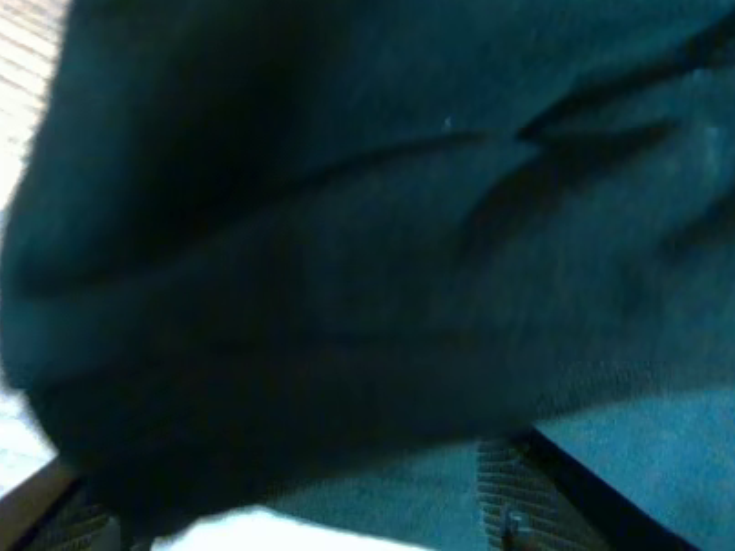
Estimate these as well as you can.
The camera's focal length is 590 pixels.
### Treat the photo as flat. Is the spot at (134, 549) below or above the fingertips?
In the photo, the spot at (134, 549) is below the fingertips.

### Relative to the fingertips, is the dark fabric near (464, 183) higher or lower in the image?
The dark fabric near (464, 183) is higher in the image.

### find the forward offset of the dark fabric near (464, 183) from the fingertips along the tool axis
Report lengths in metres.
About 0.031 metres.

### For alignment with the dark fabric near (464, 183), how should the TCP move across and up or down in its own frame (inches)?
Move 1.0 inches to the right and 1.2 inches up.

